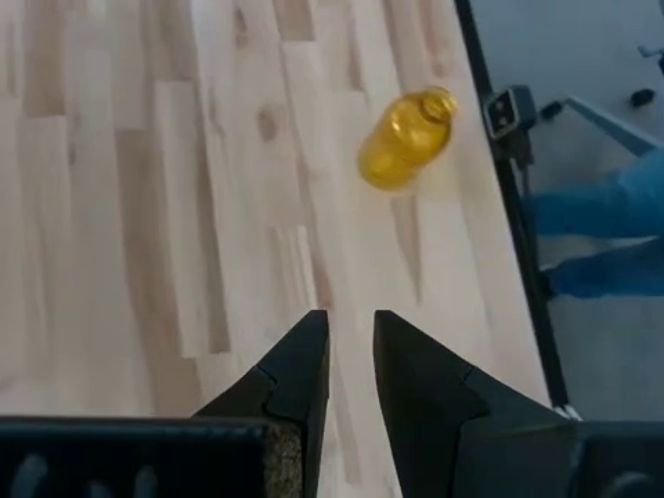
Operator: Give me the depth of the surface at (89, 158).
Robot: 0.426 m.
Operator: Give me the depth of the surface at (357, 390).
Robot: 0.435 m.
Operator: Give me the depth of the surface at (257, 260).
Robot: 0.441 m.
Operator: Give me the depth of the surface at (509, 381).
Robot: 0.471 m.
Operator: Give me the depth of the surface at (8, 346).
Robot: 0.378 m.
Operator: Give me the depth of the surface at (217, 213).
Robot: 0.441 m.
